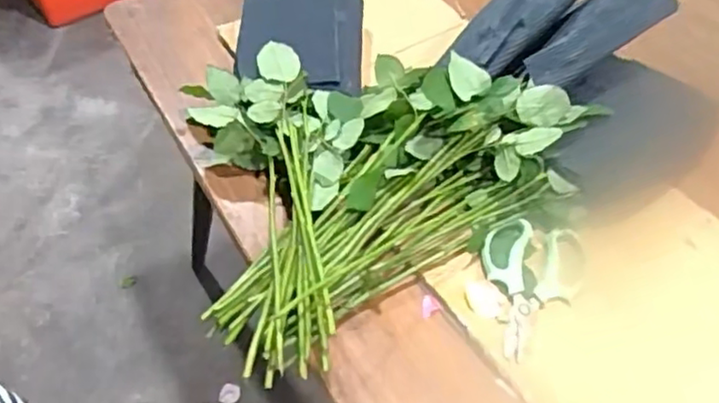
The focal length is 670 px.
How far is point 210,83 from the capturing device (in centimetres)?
79.7

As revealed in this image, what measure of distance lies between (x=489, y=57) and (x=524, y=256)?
0.726 ft

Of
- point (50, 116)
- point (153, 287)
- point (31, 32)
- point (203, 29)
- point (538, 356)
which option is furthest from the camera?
point (31, 32)

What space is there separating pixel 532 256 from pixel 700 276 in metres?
0.163

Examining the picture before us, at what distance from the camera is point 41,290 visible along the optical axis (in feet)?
5.069

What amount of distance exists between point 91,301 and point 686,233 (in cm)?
124.8

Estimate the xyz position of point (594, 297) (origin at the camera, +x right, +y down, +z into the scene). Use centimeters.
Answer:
(22.7, 9.3, 65.8)

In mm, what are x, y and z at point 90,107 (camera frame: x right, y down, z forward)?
(-783, -274, 1932)

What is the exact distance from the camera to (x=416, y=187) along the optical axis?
71.1cm

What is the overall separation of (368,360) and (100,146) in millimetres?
1463

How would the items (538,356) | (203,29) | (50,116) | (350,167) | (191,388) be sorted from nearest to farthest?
(538,356)
(350,167)
(203,29)
(191,388)
(50,116)

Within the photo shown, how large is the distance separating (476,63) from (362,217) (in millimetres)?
208

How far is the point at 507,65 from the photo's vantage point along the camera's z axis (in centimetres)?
76.1

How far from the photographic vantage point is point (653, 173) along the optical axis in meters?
0.758

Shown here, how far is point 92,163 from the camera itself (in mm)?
1835

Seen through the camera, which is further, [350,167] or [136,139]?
[136,139]

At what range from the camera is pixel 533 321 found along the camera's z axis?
2.111 ft

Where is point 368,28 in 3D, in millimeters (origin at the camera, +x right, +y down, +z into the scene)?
(12, -248, 972)

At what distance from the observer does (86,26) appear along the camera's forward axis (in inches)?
84.60

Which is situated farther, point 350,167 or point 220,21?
point 220,21

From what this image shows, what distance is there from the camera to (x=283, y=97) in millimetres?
750

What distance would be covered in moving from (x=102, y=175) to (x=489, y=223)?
4.568 ft

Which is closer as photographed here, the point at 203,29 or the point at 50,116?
the point at 203,29
